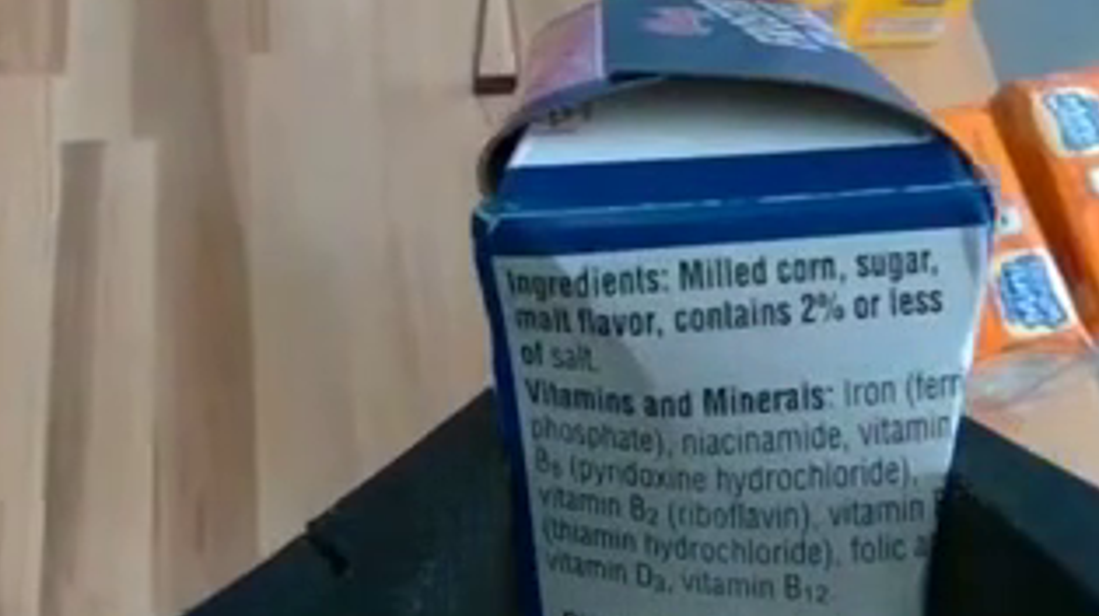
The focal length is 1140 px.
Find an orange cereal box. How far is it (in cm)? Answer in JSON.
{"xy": [1037, 344], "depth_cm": 28.1}
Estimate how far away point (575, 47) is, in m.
0.097
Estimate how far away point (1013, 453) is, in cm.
8.8
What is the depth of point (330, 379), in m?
0.523
